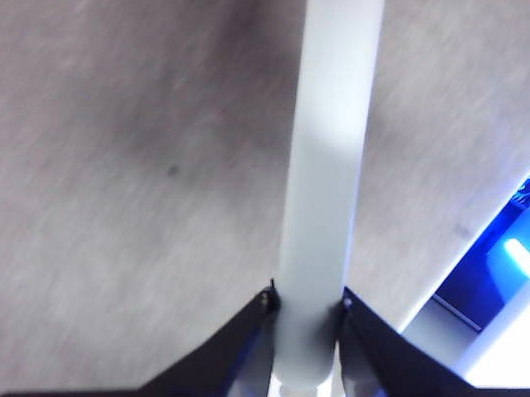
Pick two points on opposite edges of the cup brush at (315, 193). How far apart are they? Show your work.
Physical span ≈ 1.7 cm
Edges: (286, 190), (355, 199)
Span in the image = √((355 − 286)² + (199 − 190)²) = 70 px
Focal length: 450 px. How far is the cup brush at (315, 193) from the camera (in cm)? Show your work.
Depth = focal length × physical span / span in the image = 450 × 1.7 / 70 = 10.9 cm
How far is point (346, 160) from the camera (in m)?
0.108
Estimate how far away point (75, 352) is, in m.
0.275
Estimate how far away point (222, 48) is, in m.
0.236
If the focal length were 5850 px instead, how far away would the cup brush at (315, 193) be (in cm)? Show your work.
Depth = focal length × physical span / span in the image = 5850 × 1.7 / 70 = 142.1 cm
